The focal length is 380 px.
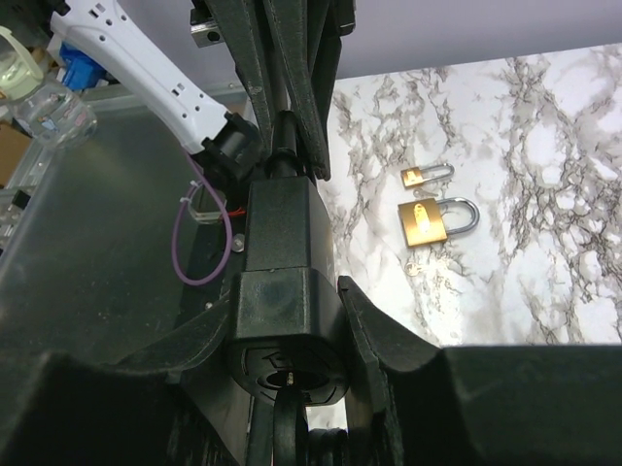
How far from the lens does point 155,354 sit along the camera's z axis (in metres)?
0.08

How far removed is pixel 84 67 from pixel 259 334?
2167 mm

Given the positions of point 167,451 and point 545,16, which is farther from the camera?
point 545,16

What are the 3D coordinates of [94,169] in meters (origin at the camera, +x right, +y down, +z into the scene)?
(-0.426, -0.128, 0.736)

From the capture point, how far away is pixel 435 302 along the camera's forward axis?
46.8 cm

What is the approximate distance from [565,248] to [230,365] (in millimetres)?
497

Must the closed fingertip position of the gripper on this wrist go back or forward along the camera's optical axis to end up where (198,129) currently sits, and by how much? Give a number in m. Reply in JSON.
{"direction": "forward", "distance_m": 0.314}

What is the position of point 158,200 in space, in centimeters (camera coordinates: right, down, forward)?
(-26.6, -6.0, 65.3)

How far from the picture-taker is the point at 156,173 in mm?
688

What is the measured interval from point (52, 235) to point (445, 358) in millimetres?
795

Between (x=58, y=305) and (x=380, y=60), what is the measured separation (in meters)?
0.69

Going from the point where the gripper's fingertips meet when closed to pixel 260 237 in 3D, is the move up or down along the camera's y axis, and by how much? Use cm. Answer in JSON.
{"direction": "up", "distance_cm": 1.9}

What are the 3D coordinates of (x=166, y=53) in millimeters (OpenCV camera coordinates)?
(-281, -347, 724)

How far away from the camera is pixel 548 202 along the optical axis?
497mm

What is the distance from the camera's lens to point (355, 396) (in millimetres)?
94

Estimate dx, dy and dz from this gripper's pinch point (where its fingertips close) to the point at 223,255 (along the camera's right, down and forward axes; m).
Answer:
(-0.126, 0.011, 0.410)

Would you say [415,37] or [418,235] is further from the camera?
[415,37]

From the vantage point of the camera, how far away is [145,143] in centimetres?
73.8

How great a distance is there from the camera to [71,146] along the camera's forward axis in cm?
77.9

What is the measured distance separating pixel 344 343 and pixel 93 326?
581 mm

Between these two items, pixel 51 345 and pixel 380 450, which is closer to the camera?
pixel 380 450

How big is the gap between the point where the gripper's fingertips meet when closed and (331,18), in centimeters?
11.9

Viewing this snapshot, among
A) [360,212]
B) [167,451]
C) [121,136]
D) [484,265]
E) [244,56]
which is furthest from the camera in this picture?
[121,136]

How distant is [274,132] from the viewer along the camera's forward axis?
0.13 meters

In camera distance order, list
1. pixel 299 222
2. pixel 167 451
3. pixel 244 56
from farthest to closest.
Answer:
pixel 244 56
pixel 299 222
pixel 167 451

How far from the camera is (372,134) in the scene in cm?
62.0

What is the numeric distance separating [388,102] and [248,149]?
283mm
